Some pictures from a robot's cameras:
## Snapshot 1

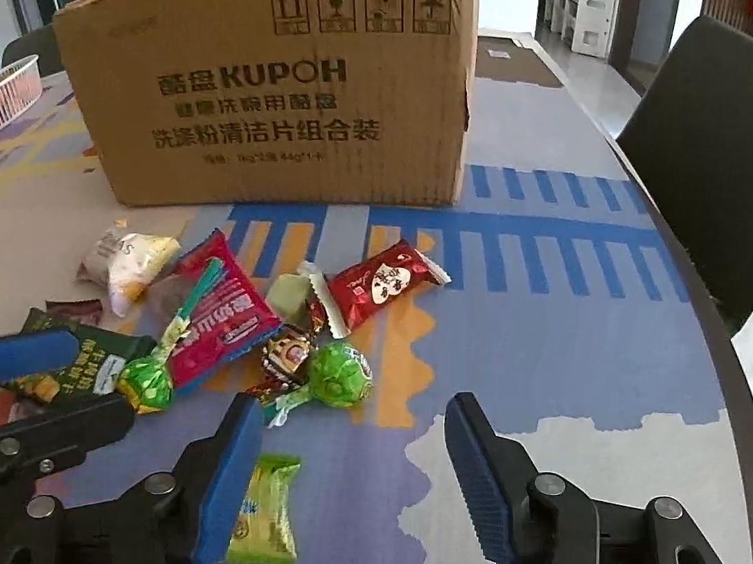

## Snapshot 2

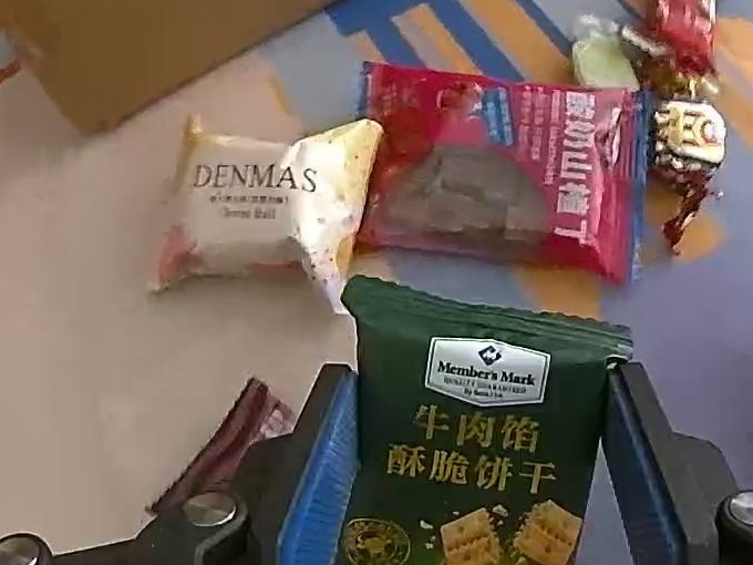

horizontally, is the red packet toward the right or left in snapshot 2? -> right
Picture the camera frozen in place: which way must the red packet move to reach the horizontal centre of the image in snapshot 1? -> right
